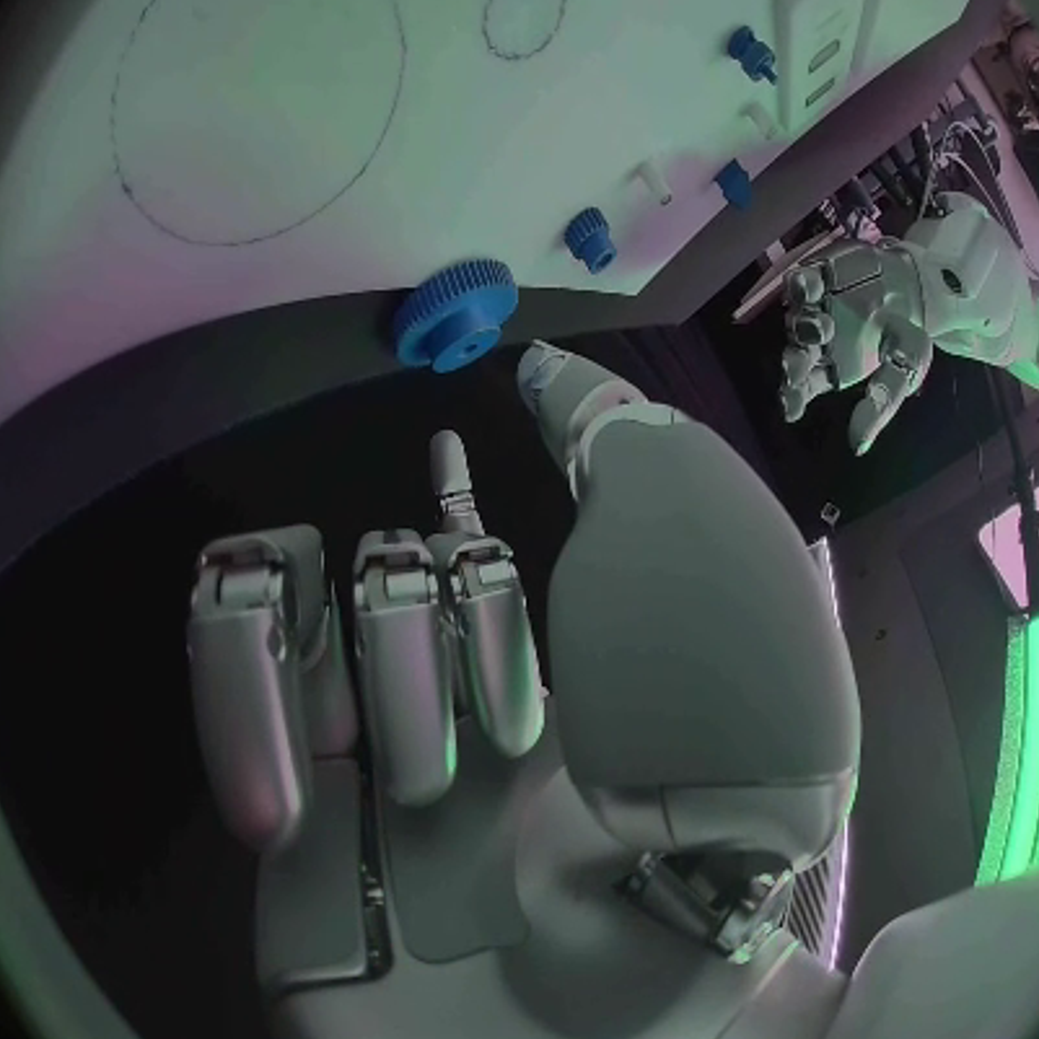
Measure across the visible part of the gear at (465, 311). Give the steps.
Actual size ~ 5.8 cm
Edge pixels: (394, 348), (516, 286)
Size in pixels = sqrt((516 - 394)**2 + (348 - 286)**2) = 137 px
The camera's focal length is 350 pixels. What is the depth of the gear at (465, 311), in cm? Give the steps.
Depth = focal length * actual size / size in pixels = 350 * 5.8 / 137 = 14.8 cm
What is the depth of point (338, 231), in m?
0.08
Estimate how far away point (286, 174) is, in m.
0.06
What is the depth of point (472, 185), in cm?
9.8
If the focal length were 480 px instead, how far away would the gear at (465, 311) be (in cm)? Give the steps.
Depth = focal length * actual size / size in pixels = 480 * 5.8 / 137 = 20.3 cm
